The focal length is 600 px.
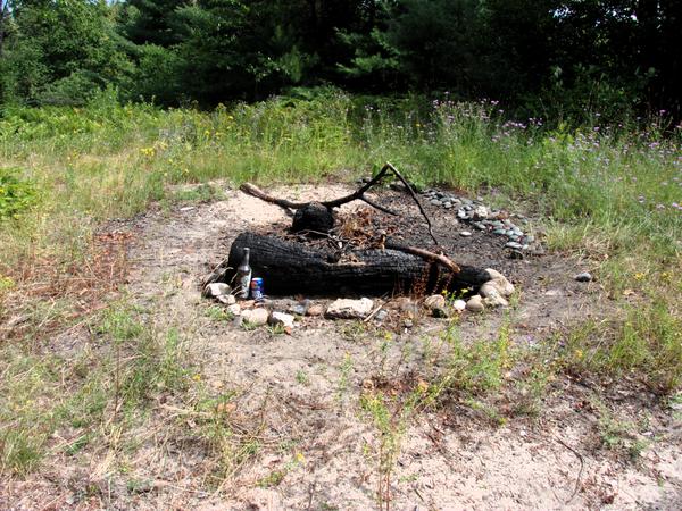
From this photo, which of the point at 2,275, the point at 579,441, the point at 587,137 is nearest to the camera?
the point at 579,441

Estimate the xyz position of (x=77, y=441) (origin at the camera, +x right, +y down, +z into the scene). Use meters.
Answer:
(-1.10, 0.78, 2.51)

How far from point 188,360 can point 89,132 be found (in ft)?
23.7

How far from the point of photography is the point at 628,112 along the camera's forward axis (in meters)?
7.16

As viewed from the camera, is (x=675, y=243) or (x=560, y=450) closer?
(x=560, y=450)

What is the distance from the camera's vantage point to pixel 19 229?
14.9ft

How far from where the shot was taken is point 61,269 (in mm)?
3908

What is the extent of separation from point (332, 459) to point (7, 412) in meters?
1.40

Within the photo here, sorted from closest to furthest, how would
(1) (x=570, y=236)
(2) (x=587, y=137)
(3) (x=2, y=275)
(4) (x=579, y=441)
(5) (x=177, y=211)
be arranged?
1. (4) (x=579, y=441)
2. (3) (x=2, y=275)
3. (1) (x=570, y=236)
4. (5) (x=177, y=211)
5. (2) (x=587, y=137)

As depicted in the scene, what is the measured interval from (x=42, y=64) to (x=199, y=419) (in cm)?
2044

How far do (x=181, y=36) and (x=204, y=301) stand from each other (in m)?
17.0

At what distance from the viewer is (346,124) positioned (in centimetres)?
830

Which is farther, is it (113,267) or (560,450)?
(113,267)

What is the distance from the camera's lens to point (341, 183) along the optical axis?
6281 millimetres

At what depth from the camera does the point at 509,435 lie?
107 inches

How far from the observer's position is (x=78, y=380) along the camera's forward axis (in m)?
2.91

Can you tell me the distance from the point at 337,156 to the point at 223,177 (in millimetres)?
1341

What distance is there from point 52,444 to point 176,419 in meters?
0.50

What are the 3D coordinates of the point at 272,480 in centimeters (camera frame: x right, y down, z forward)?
(-27, 89, 238)

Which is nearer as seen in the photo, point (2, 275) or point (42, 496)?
point (42, 496)

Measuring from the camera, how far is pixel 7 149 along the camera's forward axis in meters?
7.51

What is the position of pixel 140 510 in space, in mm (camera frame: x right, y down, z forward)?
(-756, 962, 2266)

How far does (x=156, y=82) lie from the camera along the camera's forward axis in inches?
573
